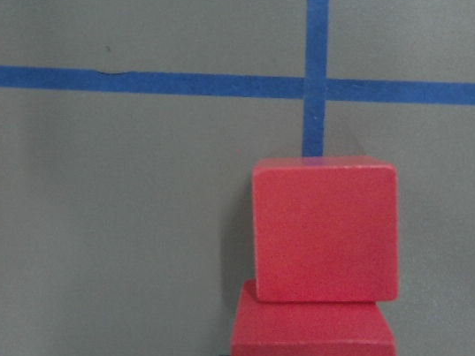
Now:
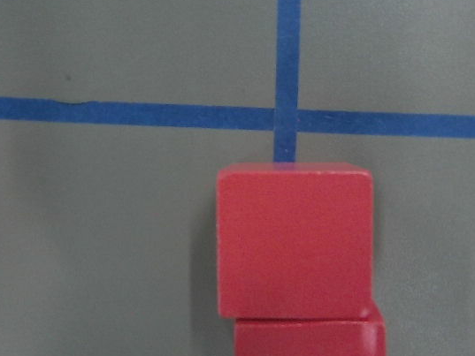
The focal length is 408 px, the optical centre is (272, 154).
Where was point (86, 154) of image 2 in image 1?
[125, 122]
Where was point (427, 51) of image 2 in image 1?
[451, 22]
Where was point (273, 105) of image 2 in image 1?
[303, 74]
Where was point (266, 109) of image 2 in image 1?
[296, 78]
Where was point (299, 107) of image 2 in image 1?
[328, 76]
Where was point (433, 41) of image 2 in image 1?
[457, 12]
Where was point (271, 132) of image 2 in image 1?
[301, 101]
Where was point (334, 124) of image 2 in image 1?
[361, 93]
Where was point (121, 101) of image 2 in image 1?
[158, 71]
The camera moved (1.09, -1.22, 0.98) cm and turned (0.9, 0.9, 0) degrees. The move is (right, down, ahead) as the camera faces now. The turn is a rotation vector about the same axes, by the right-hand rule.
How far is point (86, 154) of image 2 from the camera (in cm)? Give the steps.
Match in image 1: (125, 122)
Lens distortion: small
With the camera's turn undone = (125, 122) rotated by (-0.9, -0.9, 0) degrees = (118, 128)
Disparity in x = 118 - 86 = 32 px
Pixels from centre = 118 - 272 = -154 px
Depth = (focal length * move right - pixels from centre * move ahead) / disparity = (408 * 1.09 - (-154) * 0.98) / 32 = (444.72 - (-150.92)) / 32 = 595.64 / 32 = 18.6 cm
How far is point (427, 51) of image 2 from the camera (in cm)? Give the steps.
Match in image 1: (451, 22)
Lens distortion: small
With the camera's turn undone = (451, 22) rotated by (-0.9, -0.9, 0) degrees = (443, 30)
Disparity in y = 30 - 51 = -21 px
Pixels from centre = 30 - 154 = -124 px
Depth = (focal length * move down - pixels from centre * move ahead) / disparity = (408 * (-1.22) - (-124) * 0.98) / (-21) = (-497.76 - (-121.52)) / (-21) = -376.24 / (-21) = 17.9 cm
